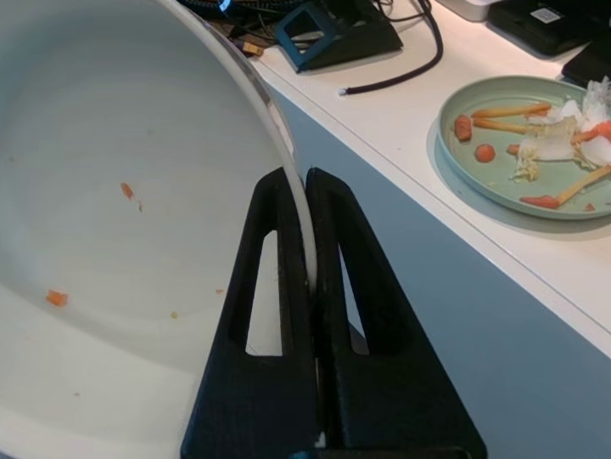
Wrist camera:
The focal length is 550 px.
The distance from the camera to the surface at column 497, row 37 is 69 centimetres.
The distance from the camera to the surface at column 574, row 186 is 51 centimetres.
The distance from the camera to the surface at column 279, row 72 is 64 centimetres.
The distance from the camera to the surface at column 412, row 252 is 57 centimetres.
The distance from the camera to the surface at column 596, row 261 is 48 centimetres.
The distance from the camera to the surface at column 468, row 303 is 53 centimetres.
